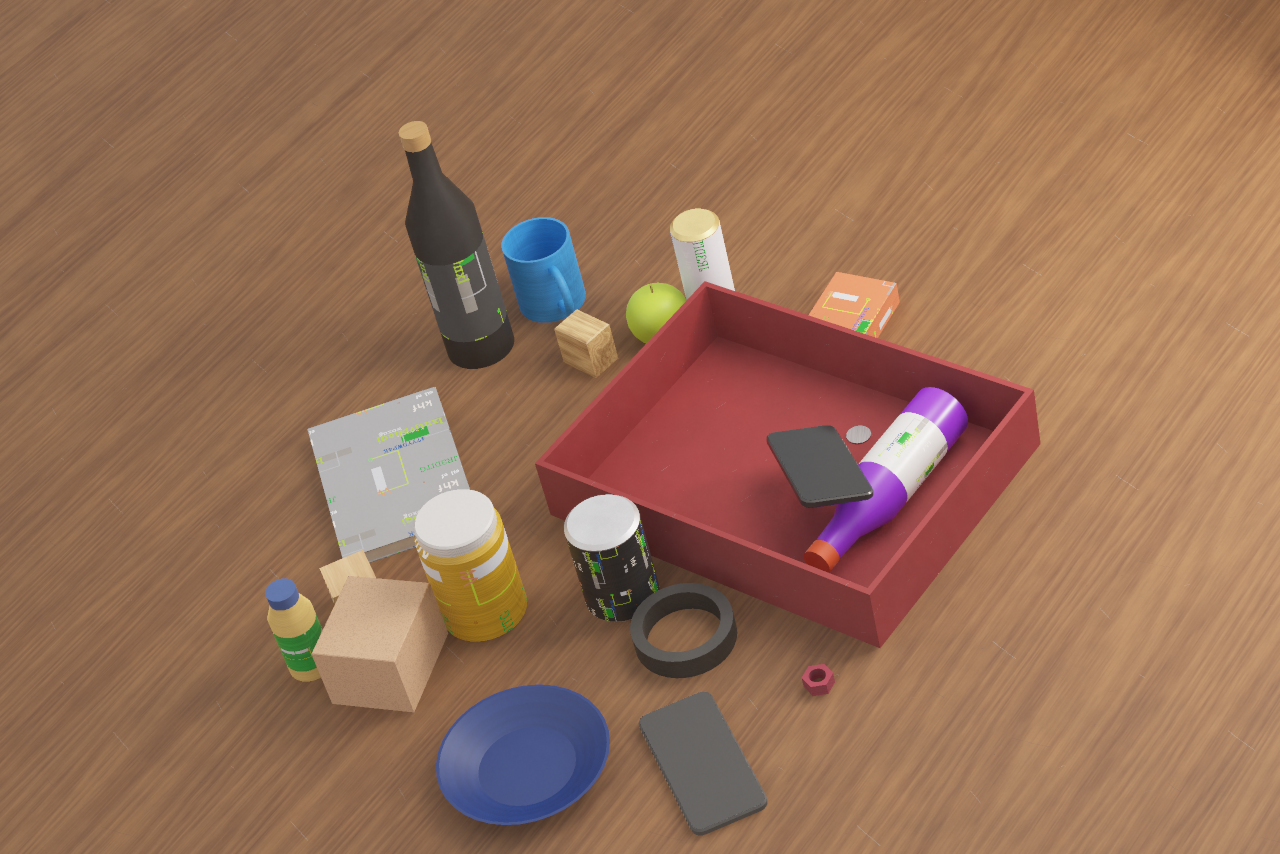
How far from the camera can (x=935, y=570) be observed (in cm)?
250.7

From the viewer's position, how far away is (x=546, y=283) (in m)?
2.856

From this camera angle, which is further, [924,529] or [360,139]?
[360,139]

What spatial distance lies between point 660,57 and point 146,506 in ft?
2.869

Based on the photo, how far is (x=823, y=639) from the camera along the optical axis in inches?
97.77

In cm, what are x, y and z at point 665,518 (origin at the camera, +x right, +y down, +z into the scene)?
(2.5, 8.9, 254.2)

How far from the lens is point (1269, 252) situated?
275.1cm

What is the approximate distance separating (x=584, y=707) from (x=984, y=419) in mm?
513

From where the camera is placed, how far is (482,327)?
2.825m

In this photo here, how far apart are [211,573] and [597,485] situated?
0.431 m

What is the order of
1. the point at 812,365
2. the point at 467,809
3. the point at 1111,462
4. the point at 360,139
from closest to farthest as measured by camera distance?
the point at 467,809 → the point at 1111,462 → the point at 812,365 → the point at 360,139

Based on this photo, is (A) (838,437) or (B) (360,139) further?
(B) (360,139)

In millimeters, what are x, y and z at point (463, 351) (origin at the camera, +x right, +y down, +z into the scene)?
(-192, -82, 2846)

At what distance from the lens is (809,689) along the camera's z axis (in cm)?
243.3

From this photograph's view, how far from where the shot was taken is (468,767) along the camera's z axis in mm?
2443

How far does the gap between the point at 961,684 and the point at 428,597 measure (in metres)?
0.519

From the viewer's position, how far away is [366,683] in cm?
250.3
